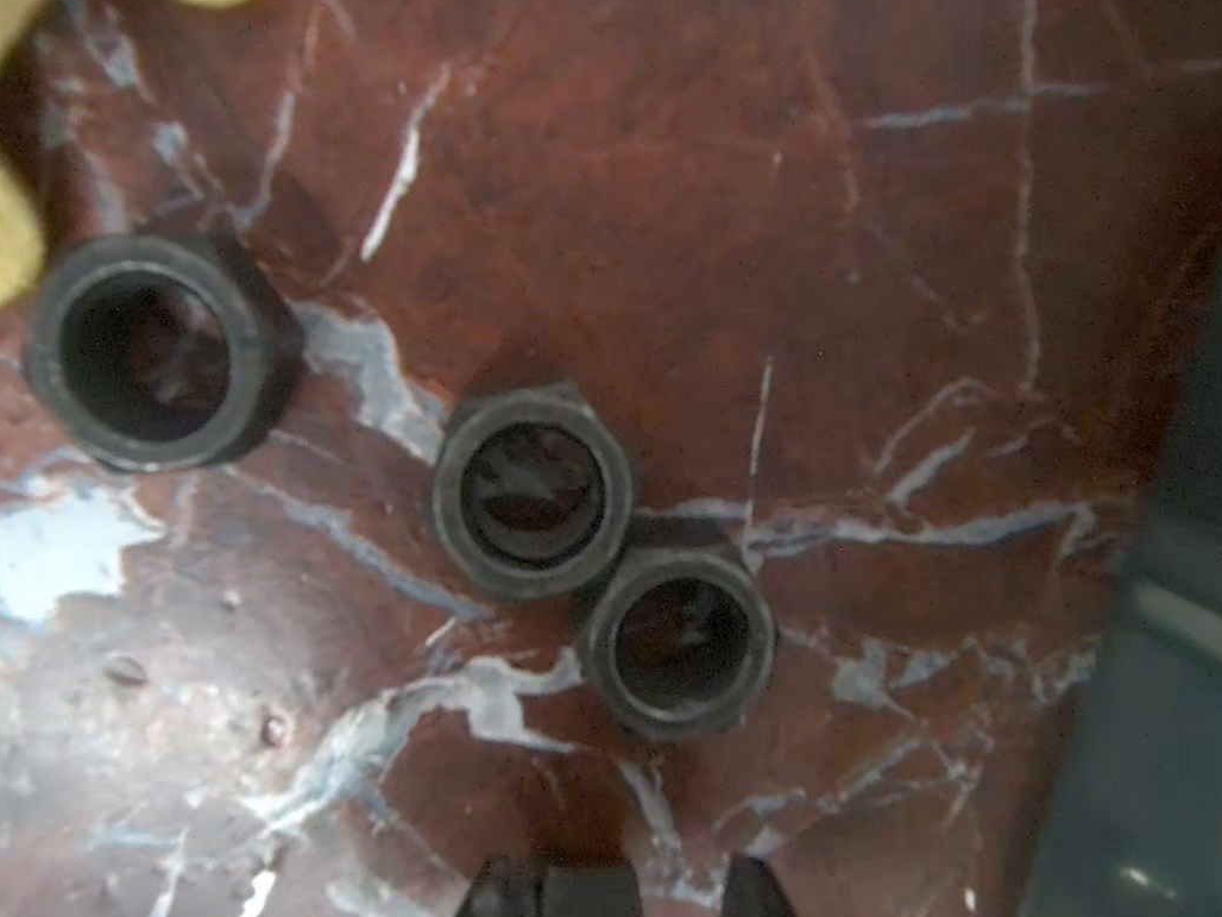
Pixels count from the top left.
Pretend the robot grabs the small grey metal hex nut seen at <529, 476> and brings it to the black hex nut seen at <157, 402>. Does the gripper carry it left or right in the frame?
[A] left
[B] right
[A]
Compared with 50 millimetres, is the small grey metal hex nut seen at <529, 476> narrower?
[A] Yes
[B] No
[A]
